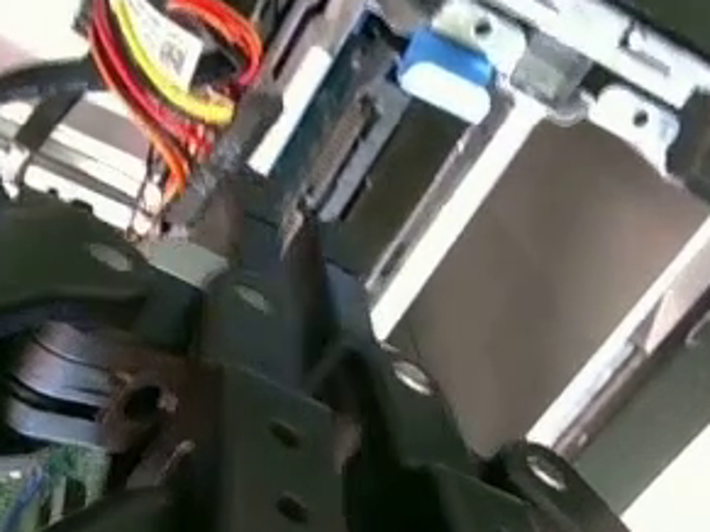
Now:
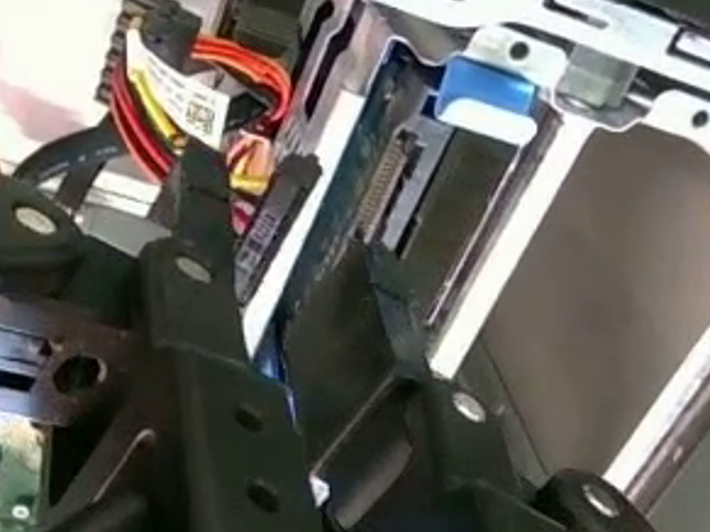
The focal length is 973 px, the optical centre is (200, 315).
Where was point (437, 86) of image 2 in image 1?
[402, 54]
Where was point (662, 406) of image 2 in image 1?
[573, 391]
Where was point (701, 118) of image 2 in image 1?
[641, 118]
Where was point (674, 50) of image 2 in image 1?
[625, 44]
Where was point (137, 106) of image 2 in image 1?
[117, 38]
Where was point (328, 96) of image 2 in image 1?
[296, 57]
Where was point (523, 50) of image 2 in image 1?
[486, 28]
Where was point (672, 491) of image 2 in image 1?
hidden
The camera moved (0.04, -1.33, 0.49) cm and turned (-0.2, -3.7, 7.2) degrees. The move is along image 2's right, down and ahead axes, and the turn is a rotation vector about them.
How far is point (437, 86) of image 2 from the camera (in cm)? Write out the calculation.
Same point in image 1: (402, 54)
Lens distortion: small
Corrected for the turn = (402, 54) rotated by (0.2, 3.7, -7.2) degrees = (433, 19)
Parallax in y = 19 - 86 = -67 px
Pixels from centre = 19 - 315 = -296 px
Depth = (focal length * move down - pixels from centre * move ahead) / parallax = (973 * (-1.33) - (-296) * 0.49) / (-67) = (-1294.09 - (-145.04)) / (-67) = -1149.05 / (-67) = 17.1 cm
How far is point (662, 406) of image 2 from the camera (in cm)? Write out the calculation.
Same point in image 1: (573, 391)
Lens distortion: small
Corrected for the turn = (573, 391) rotated by (0.2, 3.7, -7.2) degrees = (653, 337)
Parallax in y = 337 - 406 = -69 px
Pixels from centre = 337 - 315 = 22 px
Depth = (focal length * move down - pixels from centre * move ahead) / parallax = (973 * (-1.33) - 22 * 0.49) / (-69) = (-1294.09 - 10.78) / (-69) = -1304.87 / (-69) = 18.9 cm
